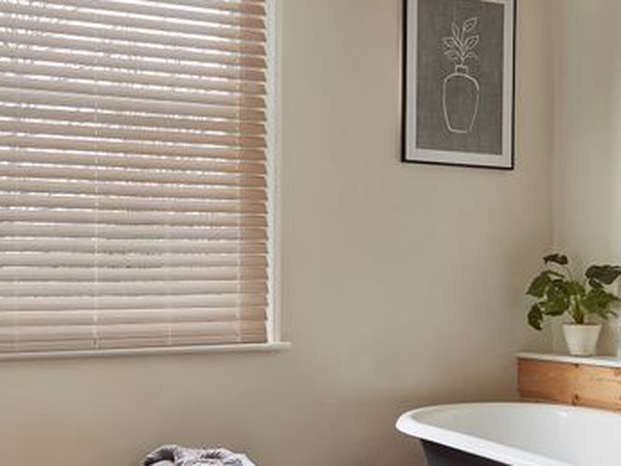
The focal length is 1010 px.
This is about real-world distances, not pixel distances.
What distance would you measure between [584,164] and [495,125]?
0.36 metres

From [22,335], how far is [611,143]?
2099mm

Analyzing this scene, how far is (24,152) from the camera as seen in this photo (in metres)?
3.14

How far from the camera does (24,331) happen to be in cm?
312

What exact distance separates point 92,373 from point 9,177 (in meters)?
0.65

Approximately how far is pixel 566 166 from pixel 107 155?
172 centimetres

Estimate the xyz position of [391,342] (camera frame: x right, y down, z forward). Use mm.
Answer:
(289, 391, 3586)

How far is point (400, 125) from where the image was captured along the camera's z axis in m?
3.63

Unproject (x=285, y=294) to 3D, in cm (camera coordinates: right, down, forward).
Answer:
(-8, 21, 343)

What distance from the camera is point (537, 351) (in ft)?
12.5

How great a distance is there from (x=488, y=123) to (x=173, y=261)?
129 centimetres

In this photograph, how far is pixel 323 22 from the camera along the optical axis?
11.6ft

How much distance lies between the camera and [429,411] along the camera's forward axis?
3.26 m

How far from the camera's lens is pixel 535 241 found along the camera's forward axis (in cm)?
384

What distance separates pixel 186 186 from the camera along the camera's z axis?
11.0ft

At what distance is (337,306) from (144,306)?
2.17ft

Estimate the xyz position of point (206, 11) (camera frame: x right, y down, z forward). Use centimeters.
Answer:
(-35, -74, 342)

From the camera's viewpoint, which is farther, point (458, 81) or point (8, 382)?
point (458, 81)

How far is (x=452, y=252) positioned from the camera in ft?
12.1
